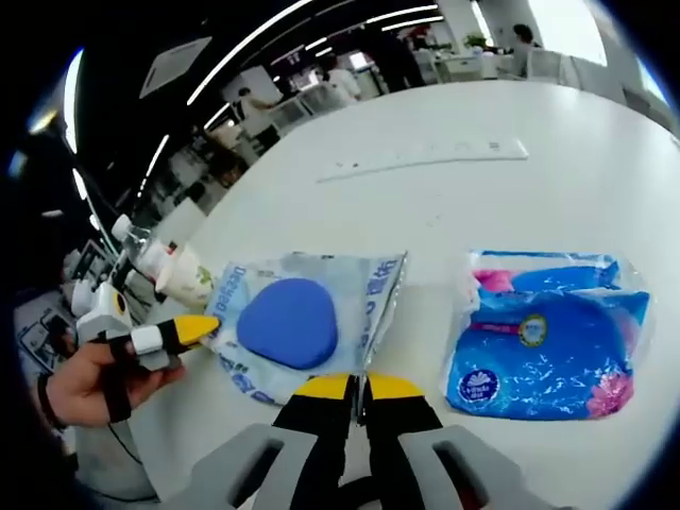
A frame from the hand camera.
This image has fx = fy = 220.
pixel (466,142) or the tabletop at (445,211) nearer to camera It's the tabletop at (445,211).
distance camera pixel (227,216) 0.453 m from the camera.
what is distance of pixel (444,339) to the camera Estimated at 0.124 m.
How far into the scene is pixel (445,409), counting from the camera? It's 0.097 m away.
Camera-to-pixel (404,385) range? The depth is 0.088 m.
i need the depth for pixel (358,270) 0.151 m or so.
